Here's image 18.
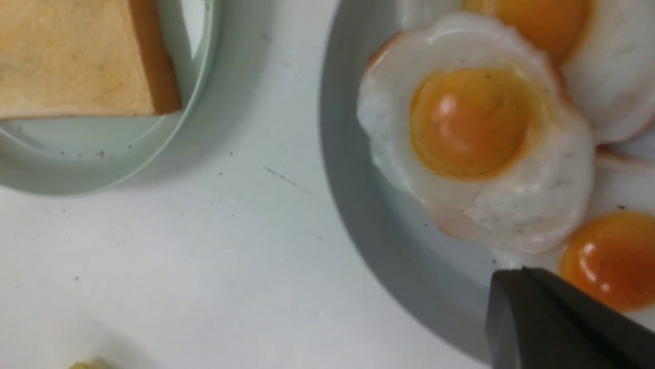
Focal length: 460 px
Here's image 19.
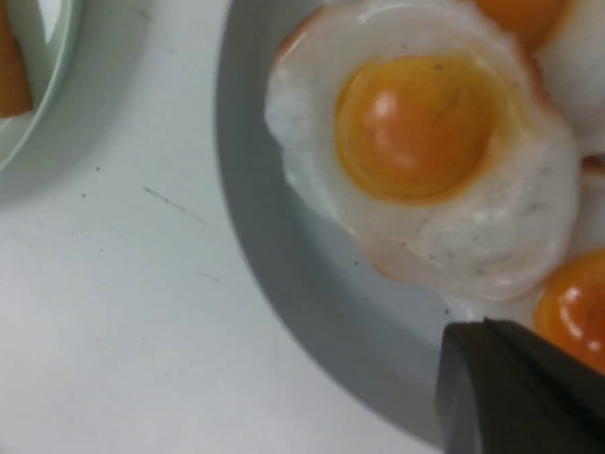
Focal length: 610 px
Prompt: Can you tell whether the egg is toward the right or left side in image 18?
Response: right

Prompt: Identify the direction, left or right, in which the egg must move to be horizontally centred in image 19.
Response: left

